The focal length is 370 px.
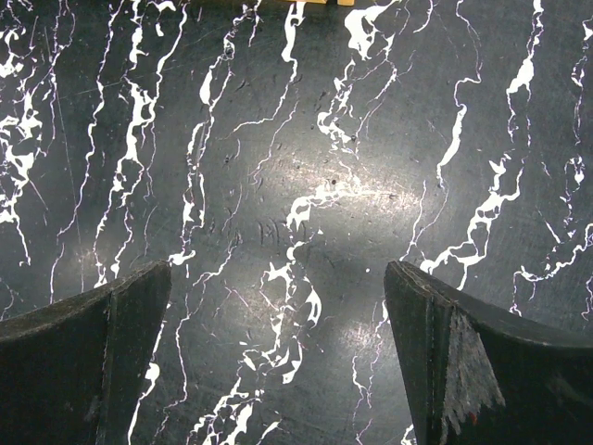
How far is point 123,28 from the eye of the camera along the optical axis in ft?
0.989

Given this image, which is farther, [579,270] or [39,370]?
[579,270]

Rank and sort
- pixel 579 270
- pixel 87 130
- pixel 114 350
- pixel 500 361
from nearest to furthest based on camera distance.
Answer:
pixel 500 361, pixel 114 350, pixel 579 270, pixel 87 130

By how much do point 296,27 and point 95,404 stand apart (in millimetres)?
285

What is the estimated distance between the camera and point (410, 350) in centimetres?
11.7

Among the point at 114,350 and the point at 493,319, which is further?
the point at 114,350

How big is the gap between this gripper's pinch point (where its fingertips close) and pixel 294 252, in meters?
0.139

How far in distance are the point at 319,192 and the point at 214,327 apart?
138mm

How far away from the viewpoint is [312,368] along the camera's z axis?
288mm

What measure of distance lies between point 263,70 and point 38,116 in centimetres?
20.0

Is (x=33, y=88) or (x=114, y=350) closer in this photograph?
(x=114, y=350)

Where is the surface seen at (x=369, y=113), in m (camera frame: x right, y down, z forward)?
(0.056, -0.087, 0.281)

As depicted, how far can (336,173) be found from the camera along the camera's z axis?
28.4 centimetres

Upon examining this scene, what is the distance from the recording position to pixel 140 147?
30.1cm

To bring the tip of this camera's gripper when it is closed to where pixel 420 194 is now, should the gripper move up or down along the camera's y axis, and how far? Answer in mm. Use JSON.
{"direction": "up", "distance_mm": 41}

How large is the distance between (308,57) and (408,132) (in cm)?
9.8

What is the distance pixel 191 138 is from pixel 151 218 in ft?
0.241

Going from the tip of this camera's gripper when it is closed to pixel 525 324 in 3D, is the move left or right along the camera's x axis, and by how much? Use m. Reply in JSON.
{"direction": "right", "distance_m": 0.059}

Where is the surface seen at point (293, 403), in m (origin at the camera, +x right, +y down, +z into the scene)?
(-0.003, 0.142, 0.290)

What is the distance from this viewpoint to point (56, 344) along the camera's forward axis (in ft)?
0.255

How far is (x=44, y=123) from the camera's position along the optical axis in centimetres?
31.0

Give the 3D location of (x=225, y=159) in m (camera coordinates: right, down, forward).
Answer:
(-0.058, -0.053, 0.294)

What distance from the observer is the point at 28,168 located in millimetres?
312

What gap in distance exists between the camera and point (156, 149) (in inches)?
11.80

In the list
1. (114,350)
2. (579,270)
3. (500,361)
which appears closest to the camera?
(500,361)

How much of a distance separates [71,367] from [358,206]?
228mm

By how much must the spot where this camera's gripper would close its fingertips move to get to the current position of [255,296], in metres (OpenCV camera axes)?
(-0.026, 0.040, 0.143)
